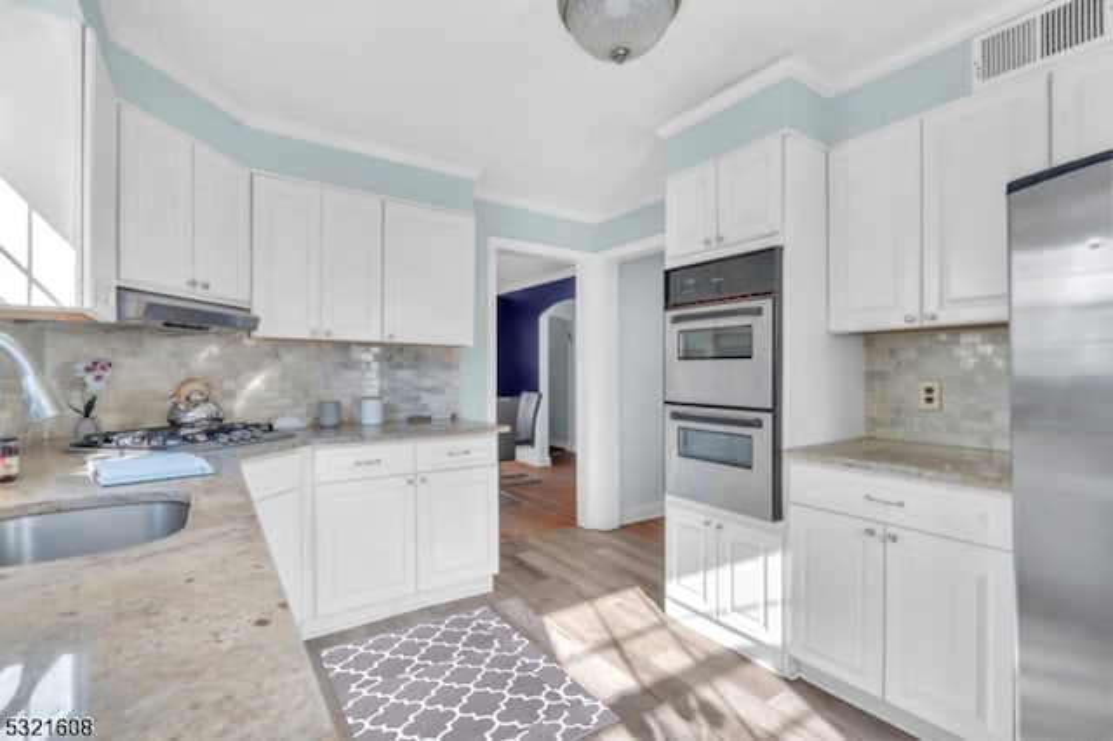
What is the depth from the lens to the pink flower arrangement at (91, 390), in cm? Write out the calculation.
Edges: (103, 357), (79, 416)
True size across the view ≈ 27.2 cm
Size in pixels = √((103 - 79)² + (416 - 357)²) = 64 px
Focal length ≈ 530 px
Depth = focal length × true size / size in pixels = 530 × 27.2 / 64 = 225.2 cm
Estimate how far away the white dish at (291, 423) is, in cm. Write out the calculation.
Edges: (271, 423), (307, 423)
True size across the view ≈ 18.6 cm
Size in pixels = 307 - 271 = 36 px
Depth = focal length × true size / size in pixels = 530 × 18.6 / 36 = 273.8 cm
